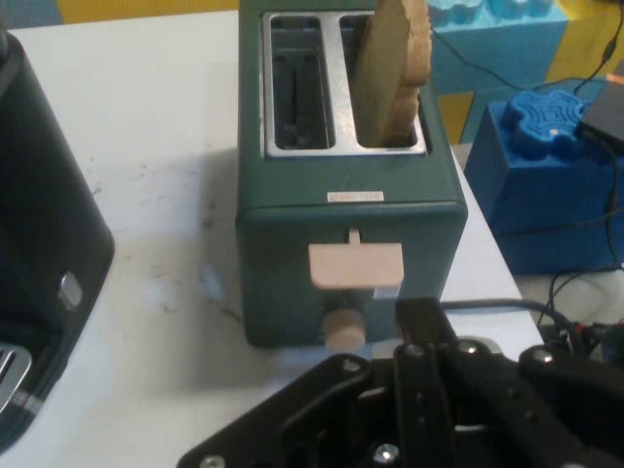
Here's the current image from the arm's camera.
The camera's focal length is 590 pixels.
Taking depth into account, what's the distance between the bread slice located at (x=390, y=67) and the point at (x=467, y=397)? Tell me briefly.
approx 26.4 centimetres
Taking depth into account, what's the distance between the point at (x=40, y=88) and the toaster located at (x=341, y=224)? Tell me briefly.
approx 20.2 centimetres
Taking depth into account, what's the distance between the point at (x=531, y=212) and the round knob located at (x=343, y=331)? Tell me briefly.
approx 70.0 centimetres
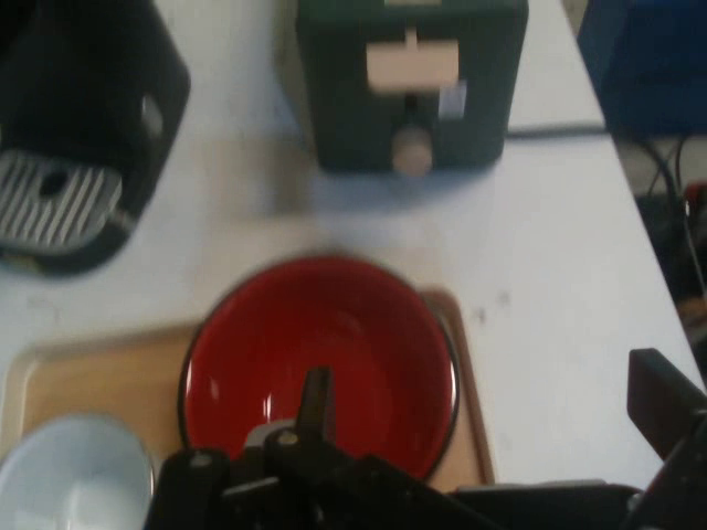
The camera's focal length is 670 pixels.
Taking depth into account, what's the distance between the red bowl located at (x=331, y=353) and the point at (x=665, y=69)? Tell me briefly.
approx 82.6 centimetres
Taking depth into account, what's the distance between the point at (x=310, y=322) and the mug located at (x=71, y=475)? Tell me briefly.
approx 16.6 centimetres
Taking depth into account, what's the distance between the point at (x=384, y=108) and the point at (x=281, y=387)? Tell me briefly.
approx 18.9 centimetres
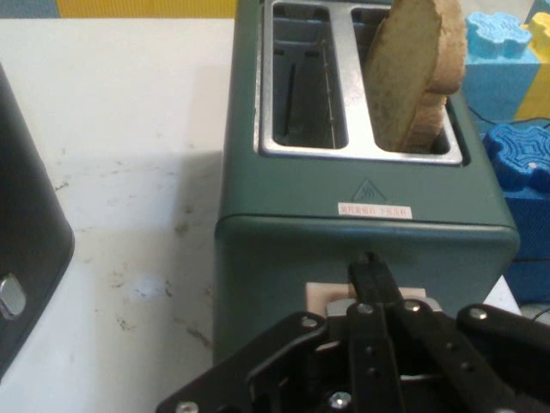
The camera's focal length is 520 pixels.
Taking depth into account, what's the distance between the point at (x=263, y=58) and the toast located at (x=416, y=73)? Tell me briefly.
approx 8.0 centimetres
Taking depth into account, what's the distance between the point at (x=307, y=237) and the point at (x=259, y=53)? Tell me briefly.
approx 12.1 centimetres
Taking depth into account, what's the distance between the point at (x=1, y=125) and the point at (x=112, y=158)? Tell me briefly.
approx 17.0 centimetres
